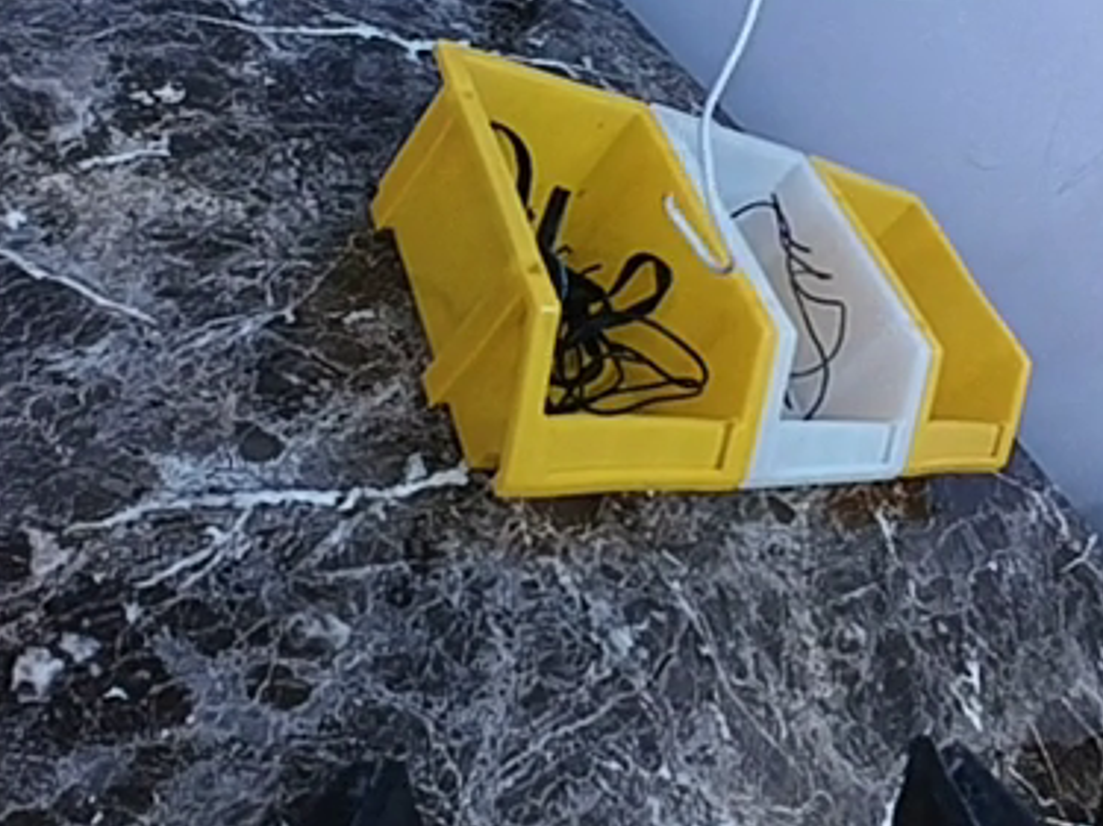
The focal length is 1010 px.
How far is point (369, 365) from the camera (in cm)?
36.6
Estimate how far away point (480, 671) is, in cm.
30.3
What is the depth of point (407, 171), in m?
0.41
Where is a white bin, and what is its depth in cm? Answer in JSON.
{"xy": [860, 430], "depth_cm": 45.9}
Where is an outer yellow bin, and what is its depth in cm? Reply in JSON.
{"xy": [457, 216], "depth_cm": 38.0}
